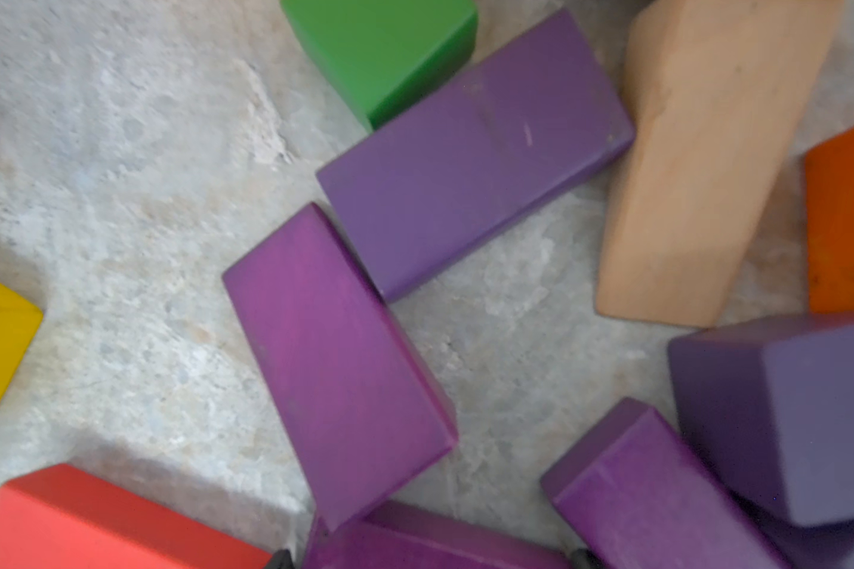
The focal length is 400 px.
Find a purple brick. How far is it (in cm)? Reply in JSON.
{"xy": [525, 125], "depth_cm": 7.2}
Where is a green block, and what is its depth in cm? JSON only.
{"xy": [385, 38], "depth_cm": 7.2}
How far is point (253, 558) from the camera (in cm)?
9.2
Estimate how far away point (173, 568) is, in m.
0.08
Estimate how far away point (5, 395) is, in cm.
9.3
